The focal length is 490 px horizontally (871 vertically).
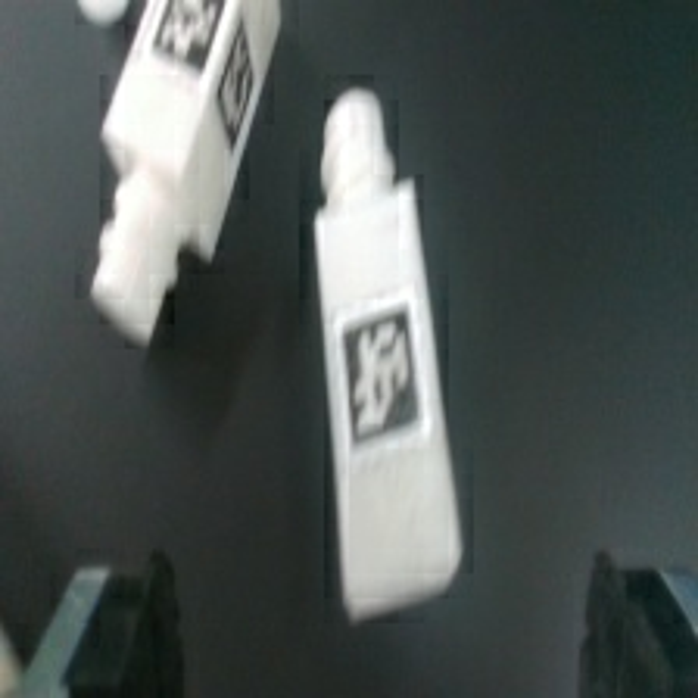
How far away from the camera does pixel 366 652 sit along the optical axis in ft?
0.50

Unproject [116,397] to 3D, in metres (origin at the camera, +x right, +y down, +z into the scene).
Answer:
(-0.082, 0.011, 0.172)

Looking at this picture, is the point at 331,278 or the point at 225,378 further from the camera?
the point at 225,378

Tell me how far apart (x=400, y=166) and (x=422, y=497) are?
0.267 feet

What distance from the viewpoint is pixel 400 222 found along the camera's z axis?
0.15 m

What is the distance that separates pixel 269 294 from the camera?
177mm

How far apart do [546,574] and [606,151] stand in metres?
0.09

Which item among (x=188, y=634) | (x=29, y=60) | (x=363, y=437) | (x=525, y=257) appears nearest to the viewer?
(x=363, y=437)

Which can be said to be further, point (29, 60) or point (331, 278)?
point (29, 60)

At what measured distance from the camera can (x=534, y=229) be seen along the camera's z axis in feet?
0.58

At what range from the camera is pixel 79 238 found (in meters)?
0.18

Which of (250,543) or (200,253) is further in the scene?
(200,253)

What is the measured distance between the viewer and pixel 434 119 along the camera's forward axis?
18.8 centimetres

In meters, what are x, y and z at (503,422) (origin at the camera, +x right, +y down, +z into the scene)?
(0.050, 0.015, 0.164)

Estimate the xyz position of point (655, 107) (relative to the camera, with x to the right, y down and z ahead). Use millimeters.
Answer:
(113, -50, 185)

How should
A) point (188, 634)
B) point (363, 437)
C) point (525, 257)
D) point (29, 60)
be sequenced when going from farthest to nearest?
point (29, 60), point (525, 257), point (188, 634), point (363, 437)

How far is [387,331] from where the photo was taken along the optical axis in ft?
0.46

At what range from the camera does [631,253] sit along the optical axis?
174mm

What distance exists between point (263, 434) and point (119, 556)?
0.05m

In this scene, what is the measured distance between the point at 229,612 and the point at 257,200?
0.08 meters

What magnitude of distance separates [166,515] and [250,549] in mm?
29

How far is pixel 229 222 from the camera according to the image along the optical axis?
0.601ft
